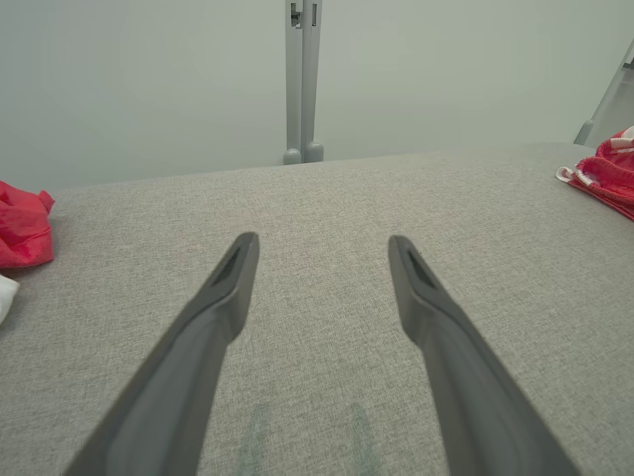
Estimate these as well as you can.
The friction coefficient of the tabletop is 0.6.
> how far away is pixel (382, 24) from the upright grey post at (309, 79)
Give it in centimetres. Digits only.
16.7
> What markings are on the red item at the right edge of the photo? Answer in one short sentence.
It has white markings on the red.
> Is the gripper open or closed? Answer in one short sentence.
The gripper is open.
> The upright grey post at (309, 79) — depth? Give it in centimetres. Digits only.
59.3
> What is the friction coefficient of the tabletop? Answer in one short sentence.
The tabletop's friction coefficient is 0.6.
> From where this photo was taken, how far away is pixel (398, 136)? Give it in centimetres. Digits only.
74.7
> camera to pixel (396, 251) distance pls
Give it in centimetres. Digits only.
9.6
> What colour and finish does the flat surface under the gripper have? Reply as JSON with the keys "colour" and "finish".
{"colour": "grey", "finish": "speckled"}
